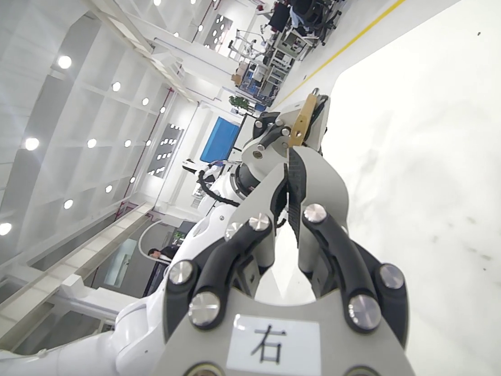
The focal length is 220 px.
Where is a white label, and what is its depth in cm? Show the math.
Pixel: (262, 344)
Endpoints: (230, 341), (320, 350)
Size in pixels = sqrt((320 - 230)**2 + (350 - 341)**2) = 90 px
Physical size ~ 2.2 cm
Depth = focal length * physical size / size in pixels = 220 * 2.2 / 90 = 5.4 cm
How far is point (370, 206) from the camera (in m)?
0.322
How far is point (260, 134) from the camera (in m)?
0.237
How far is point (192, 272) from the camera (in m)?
0.071
